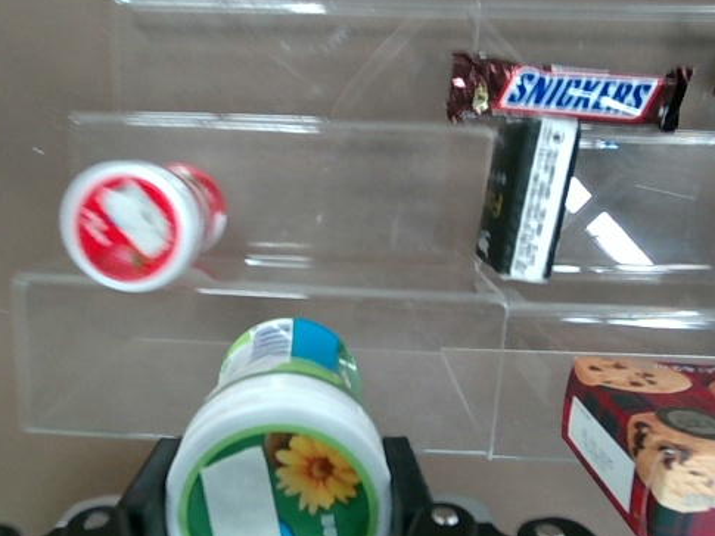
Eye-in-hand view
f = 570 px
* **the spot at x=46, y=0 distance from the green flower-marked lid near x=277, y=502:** 39.0 cm.
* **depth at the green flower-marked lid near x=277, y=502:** 12.9 cm.
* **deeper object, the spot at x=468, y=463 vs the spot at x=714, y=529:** The spot at x=468, y=463.
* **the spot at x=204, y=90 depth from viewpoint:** 38.4 cm.
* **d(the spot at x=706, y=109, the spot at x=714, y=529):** 29.9 cm.
